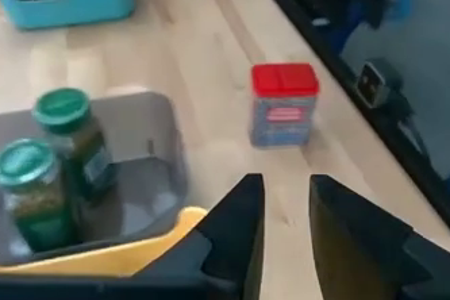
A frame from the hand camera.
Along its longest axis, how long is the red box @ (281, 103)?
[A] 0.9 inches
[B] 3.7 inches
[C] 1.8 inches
[B]

